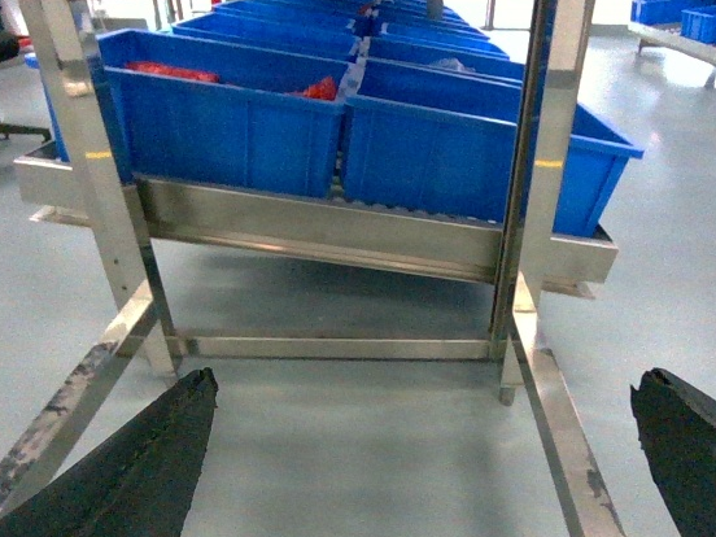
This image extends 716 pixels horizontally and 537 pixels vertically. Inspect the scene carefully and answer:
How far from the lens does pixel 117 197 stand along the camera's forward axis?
715 mm

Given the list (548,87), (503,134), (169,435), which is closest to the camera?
(169,435)

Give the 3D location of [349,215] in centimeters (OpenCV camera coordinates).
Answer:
(-1.3, -8.4, 83.2)

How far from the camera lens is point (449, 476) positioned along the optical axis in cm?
75.9

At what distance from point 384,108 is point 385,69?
1.166 ft

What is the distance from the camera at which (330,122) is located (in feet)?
2.619

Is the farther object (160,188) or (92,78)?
(160,188)

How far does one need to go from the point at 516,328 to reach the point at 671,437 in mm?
677

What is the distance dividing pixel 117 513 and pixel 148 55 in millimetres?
1177

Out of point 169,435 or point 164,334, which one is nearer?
point 169,435

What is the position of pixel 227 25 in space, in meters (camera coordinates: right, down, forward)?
(-0.354, -0.663, 1.415)

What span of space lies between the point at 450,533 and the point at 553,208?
0.456m

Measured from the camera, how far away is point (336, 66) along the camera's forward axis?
1.067 metres

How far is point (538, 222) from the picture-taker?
69.9 cm

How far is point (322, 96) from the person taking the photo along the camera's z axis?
101.4 cm

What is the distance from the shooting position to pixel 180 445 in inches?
3.53

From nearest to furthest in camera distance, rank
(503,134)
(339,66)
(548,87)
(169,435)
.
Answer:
(169,435) → (548,87) → (503,134) → (339,66)

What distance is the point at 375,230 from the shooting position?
84.5 cm

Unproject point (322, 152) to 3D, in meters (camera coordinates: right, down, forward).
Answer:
(-0.056, -0.185, 0.828)

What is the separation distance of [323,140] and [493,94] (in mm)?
477

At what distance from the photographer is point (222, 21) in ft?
4.628

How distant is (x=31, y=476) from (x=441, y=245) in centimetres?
61.9
